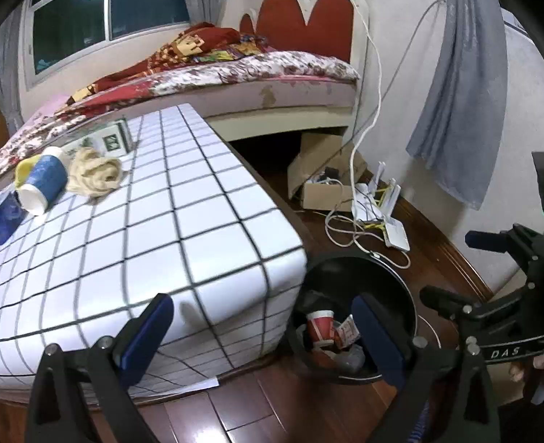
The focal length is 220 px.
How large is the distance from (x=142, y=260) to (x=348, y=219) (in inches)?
31.15

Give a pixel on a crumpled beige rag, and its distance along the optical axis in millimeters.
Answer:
(94,173), 187 millimeters

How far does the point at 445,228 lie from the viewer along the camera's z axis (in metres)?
0.676

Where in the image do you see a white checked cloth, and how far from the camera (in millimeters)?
[150, 217], 169 millimeters

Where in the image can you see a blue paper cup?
(44,184)

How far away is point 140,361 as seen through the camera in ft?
0.206

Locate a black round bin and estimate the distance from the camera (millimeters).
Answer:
[404,296], 340 millimeters

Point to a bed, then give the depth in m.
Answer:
(252, 75), 0.591 m

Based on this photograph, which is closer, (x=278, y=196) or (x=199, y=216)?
(x=199, y=216)

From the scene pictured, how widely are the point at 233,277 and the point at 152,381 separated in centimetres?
20.3

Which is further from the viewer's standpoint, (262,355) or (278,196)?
(262,355)

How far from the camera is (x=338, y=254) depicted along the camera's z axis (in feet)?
1.310

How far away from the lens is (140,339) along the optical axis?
6.7 cm

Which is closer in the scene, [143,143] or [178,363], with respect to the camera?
[178,363]

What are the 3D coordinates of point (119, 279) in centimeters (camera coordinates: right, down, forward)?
(-10.4, 3.9, 12.2)

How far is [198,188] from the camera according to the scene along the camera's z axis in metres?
0.195

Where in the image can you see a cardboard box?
[321,177]

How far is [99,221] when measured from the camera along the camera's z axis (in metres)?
0.167

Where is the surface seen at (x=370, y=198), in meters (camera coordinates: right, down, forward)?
(0.420, -0.100, 0.882)

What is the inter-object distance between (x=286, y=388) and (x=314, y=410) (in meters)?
0.091

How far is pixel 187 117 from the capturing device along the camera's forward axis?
0.386 meters

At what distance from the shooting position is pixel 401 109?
0.693 metres

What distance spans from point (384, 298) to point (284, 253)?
35.9 cm
